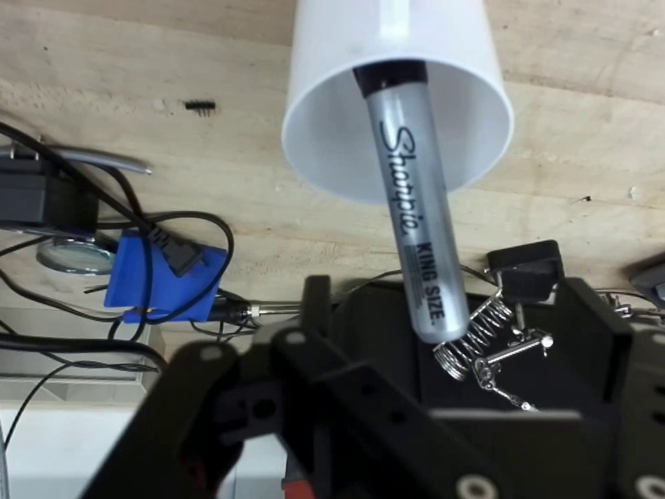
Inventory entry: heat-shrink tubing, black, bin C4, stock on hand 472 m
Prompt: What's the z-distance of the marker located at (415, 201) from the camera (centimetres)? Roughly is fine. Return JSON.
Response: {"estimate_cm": 16}

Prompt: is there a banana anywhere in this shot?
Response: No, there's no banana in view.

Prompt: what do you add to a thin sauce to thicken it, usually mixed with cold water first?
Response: Cornstarch

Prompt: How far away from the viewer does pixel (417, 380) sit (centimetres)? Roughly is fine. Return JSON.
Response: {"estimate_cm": 42}

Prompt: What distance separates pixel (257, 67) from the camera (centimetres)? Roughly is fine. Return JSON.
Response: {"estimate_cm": 24}

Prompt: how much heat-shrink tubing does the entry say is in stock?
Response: The entry lists 472 m in stock.

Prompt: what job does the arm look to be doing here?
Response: It looks like a pick-and-place task with a pen and a white container.

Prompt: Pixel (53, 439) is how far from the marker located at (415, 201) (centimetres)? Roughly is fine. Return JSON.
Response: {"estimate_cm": 72}

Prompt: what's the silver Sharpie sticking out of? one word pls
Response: Cup

